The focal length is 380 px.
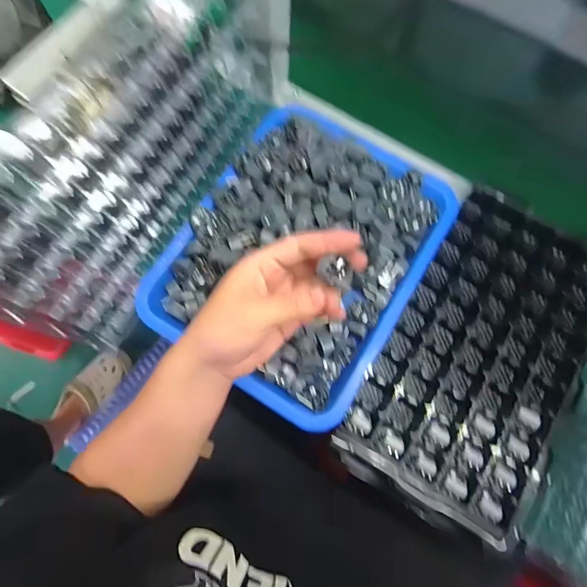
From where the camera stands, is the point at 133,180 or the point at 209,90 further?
the point at 209,90

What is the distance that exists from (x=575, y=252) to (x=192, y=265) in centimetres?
44.0

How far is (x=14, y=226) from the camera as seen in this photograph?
26.1cm

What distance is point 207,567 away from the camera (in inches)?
11.37

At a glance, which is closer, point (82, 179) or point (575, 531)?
point (82, 179)

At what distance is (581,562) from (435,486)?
160mm

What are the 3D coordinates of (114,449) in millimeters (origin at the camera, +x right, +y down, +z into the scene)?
(-161, 138, 337)

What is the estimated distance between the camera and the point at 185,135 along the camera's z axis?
38.1cm

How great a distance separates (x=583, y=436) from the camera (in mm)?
411

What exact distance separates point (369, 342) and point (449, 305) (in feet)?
0.38

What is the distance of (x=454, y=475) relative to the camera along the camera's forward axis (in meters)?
0.40

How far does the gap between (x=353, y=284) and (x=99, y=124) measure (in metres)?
0.29

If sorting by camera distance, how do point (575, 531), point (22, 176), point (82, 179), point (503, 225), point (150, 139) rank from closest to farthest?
1. point (22, 176)
2. point (82, 179)
3. point (150, 139)
4. point (575, 531)
5. point (503, 225)

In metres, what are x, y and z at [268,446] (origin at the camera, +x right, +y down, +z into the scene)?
(-0.038, 0.227, 0.569)

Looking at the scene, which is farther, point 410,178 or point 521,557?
point 410,178

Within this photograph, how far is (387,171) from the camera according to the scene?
1.527 feet

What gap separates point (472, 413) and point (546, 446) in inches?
2.96

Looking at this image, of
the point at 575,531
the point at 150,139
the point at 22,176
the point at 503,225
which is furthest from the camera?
the point at 503,225

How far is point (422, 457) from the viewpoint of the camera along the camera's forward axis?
1.292 feet

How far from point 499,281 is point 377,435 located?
0.24 metres

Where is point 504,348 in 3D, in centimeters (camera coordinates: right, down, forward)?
(22.7, 5.8, 41.4)

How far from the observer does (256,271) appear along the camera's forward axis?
0.29 metres

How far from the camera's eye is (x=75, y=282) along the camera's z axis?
0.34 meters
